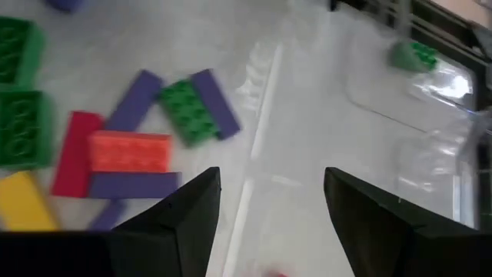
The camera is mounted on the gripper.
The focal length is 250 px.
Which has fewer pixel columns between it and the image's left edge: the yellow block at <26, 215> or the long purple bar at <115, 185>? Answer in JSON. Answer: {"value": "the yellow block"}
If this photo were printed and then turned round through a half circle, which side would the small green block at <24, 105> be on, left or right? Answer in JSON. Answer: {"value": "right"}
If the small green block at <24, 105> is pushed straight away from the coral three-stud brick at <125, 152>, which way does the small green block at <24, 105> slide in the image, left or right? Answer in JSON. Answer: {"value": "left"}
If the coral three-stud brick at <125, 152> tows the yellow block at <26, 215> behind it, which way is the pair heading in the image, right or left? Answer in JSON. Answer: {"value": "right"}
